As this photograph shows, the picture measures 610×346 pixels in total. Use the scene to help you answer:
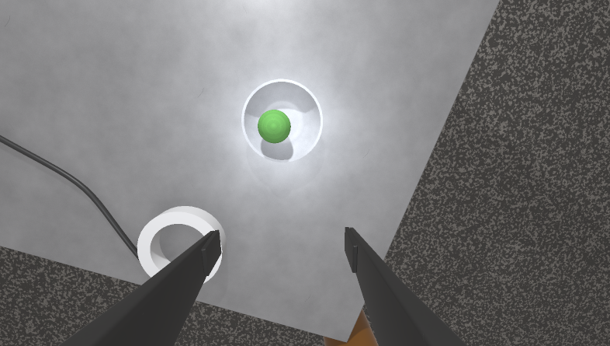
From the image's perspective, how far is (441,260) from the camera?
1238 millimetres

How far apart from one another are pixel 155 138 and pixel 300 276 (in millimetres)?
274

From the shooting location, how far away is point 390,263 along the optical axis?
1.220 m

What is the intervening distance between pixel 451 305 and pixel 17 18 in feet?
5.691

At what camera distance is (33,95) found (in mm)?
287

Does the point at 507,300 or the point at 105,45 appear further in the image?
the point at 507,300

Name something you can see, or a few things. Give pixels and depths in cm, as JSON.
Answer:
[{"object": "bowl", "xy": [297, 112], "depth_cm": 31.1}, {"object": "ball", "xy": [274, 126], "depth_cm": 27.1}]

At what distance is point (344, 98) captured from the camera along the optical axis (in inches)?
12.46

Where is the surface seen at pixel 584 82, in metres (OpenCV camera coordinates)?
(1.264, -0.411, 1.136)

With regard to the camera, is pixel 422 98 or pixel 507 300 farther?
pixel 507 300

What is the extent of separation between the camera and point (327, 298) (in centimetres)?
36.4

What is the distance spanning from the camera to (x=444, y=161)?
1.150 metres

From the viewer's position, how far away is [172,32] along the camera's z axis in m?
0.288

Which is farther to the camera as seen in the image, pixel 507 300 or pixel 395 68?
pixel 507 300

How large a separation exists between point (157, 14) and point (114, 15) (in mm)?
50

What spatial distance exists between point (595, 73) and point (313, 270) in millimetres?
1625

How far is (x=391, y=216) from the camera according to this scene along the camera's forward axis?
13.75 inches

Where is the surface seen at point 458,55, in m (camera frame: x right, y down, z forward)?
(0.197, -0.151, 0.319)
